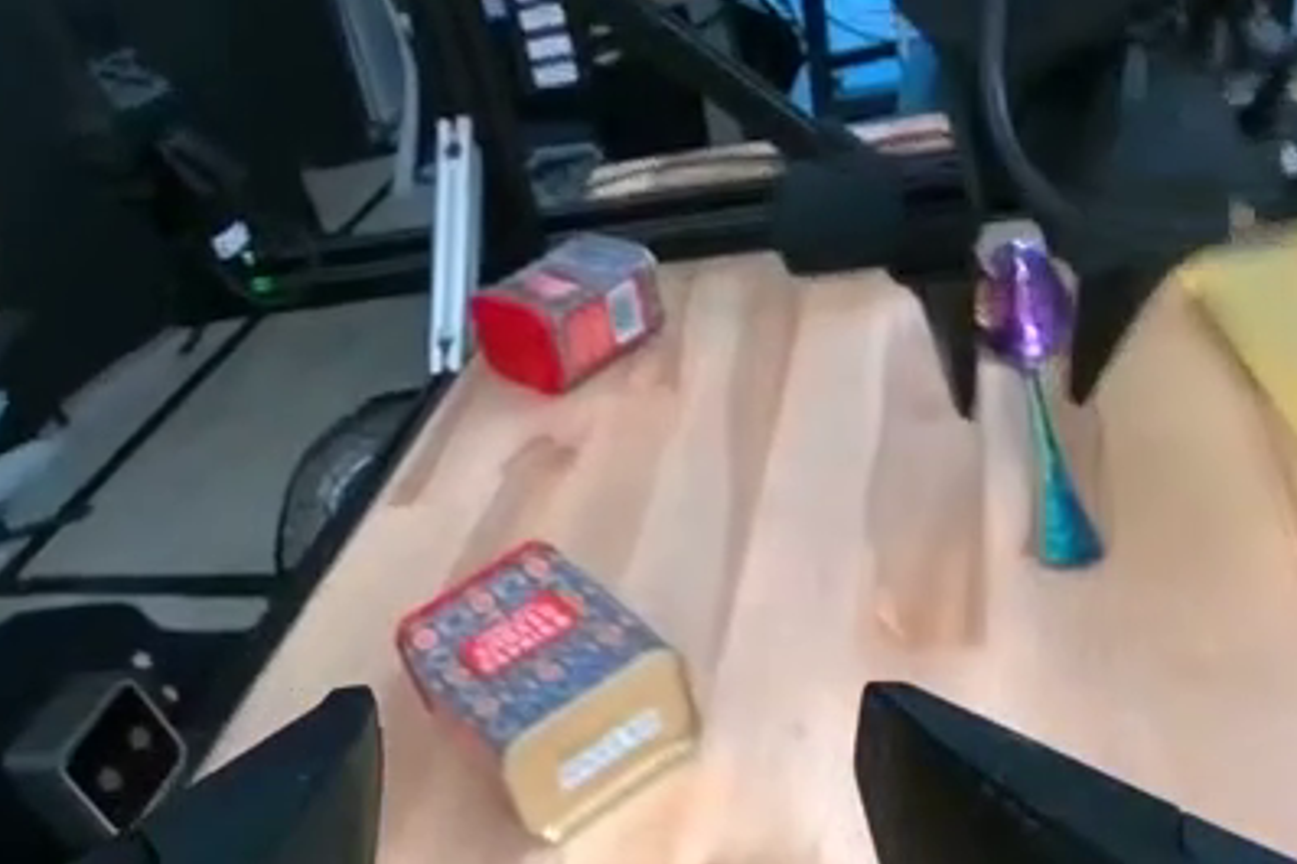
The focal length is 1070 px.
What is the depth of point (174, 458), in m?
2.61
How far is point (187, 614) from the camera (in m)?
2.03
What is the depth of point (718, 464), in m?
0.47
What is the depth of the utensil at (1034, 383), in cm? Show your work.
True size ≈ 11.2 cm
Endpoints: (1017, 238), (1057, 565)
Apparent size = sqrt((1057 - 1017)^2 + (565 - 238)^2) = 329 px
Distance from the camera = focal length * true size / apparent size = 1070 * 11.2 / 329 = 36.4 cm
